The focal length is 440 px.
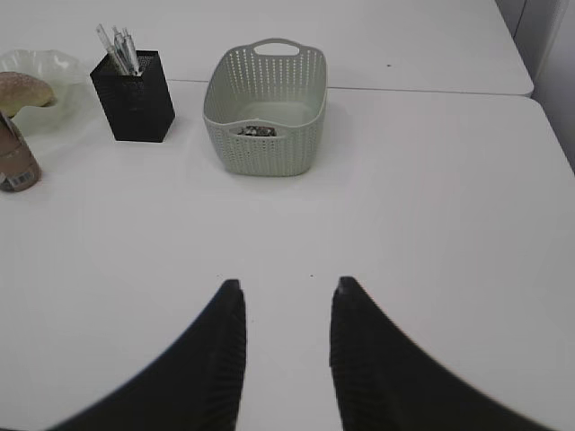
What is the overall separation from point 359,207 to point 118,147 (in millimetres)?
361

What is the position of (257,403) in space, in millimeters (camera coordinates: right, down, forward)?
(-28, 177, 382)

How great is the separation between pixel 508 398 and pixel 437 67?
0.555 m

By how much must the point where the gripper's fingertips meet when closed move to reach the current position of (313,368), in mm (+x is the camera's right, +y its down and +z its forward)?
(22, 128, 280)

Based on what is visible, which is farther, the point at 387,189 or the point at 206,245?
the point at 387,189

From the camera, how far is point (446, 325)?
427mm

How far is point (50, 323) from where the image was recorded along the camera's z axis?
17.54 inches

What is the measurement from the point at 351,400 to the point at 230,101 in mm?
601

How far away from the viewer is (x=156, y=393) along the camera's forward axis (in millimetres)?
69

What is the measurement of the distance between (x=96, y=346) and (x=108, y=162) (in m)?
0.282

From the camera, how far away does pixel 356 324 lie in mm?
92

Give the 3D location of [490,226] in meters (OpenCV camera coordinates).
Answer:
(0.231, 0.032, 0.511)

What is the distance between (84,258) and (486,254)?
1.463ft

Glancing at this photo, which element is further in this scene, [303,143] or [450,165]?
[450,165]

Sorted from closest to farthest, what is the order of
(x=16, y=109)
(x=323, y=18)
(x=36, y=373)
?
(x=36, y=373) → (x=16, y=109) → (x=323, y=18)

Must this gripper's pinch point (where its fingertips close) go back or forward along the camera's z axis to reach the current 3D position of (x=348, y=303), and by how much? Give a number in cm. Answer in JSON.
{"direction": "back", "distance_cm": 2.0}

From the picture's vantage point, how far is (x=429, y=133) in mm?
636

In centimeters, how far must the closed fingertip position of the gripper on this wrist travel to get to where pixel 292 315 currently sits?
33.2

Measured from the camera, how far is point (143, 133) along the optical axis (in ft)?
2.112

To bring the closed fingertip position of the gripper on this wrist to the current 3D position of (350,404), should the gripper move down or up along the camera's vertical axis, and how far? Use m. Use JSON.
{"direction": "down", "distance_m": 0.019}

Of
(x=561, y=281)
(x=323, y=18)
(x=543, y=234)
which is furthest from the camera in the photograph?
(x=323, y=18)

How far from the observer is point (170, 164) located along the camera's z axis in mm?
613

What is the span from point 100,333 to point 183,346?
40.2 cm

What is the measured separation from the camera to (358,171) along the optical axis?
1.928 ft

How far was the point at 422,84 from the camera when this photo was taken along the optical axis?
72.7cm

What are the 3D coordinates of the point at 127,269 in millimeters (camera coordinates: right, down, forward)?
(-179, 78, 489)
